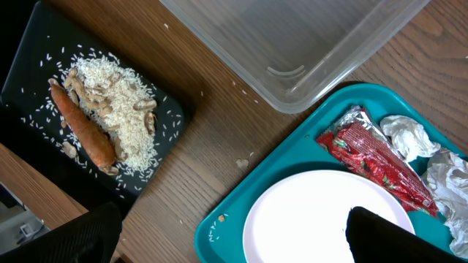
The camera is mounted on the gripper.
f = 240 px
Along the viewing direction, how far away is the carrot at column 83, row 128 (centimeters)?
About 29.1 centimeters.
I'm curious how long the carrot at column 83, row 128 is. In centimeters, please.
Roughly 14.0 centimeters.
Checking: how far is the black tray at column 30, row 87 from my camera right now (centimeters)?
The camera is 32.3 centimeters from the black tray at column 30, row 87.
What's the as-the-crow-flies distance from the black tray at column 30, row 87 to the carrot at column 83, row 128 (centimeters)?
My estimate is 11.4 centimeters.
